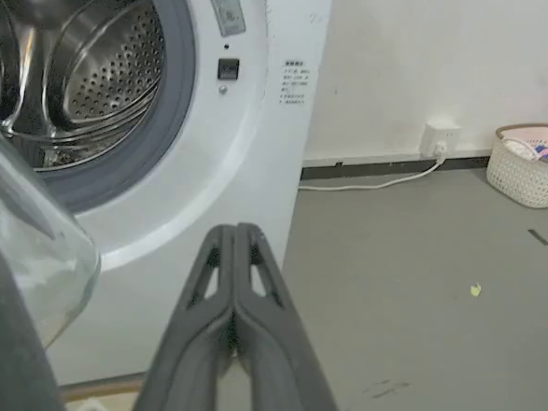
- How do the spot at x=482, y=149 and the spot at x=321, y=208 compare, which is closer to the camera?
- the spot at x=321, y=208
- Need to know if the spot at x=495, y=47 is further from the camera than the spot at x=484, y=365.
- yes
- Any idea how far the spot at x=371, y=58 is from the spot at x=321, y=208? No need to be exact. Write numbers in words.
- thirty-eight centimetres
- Tell me how far into the scene the spot at x=426, y=62 sits, measured from the camera. No need to be exact. Write numbers in words.
- one hundred sixteen centimetres
- Please report the distance between the lens and the spot at x=366, y=7. No need to be exact. Write numbers in words.
- one hundred three centimetres
- Roughly how far is the spot at x=366, y=7 from the spot at x=482, y=149 in the actual scene? No need to be exact. Write numbers in words.
- sixty-one centimetres
